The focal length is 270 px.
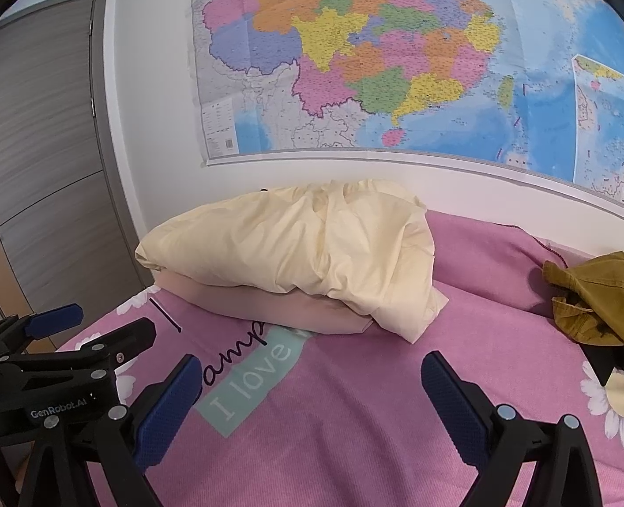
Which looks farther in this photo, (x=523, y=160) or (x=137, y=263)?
(x=137, y=263)

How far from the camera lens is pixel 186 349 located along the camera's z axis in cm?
26.3

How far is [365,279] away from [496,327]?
0.551 ft

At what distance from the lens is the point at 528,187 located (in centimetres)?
27.6

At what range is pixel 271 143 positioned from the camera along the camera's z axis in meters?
0.51

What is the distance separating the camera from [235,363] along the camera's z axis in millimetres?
244

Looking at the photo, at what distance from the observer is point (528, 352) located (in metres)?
0.20

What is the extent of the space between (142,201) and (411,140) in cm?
114.7

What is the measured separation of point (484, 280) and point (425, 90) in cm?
27.7

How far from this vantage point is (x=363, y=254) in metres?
0.24

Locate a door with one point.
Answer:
[44, 152]

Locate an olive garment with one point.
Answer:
[609, 298]

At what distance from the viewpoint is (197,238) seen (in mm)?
302

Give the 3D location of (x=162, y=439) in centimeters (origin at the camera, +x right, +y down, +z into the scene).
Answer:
(-4.7, 5.6, 6.0)

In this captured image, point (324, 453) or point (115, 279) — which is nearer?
point (324, 453)

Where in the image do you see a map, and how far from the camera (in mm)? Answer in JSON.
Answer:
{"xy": [397, 73], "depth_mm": 315}

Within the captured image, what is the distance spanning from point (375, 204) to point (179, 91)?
0.68 m

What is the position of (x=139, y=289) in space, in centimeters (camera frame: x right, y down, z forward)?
(-88.3, 16.4, 118.3)

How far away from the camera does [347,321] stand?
0.26 metres

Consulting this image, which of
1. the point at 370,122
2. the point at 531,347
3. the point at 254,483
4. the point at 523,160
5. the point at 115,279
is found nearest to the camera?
the point at 254,483
